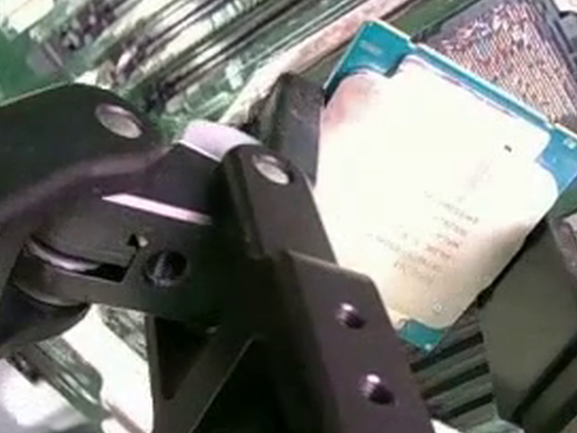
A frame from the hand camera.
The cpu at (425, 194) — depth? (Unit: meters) ~0.15 m
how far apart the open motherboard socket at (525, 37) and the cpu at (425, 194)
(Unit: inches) ~2 in
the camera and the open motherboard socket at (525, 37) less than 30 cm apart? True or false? true
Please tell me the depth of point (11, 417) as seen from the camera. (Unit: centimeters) ~28 cm
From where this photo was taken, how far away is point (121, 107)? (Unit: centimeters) ~11 cm
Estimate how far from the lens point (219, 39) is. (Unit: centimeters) ~19 cm
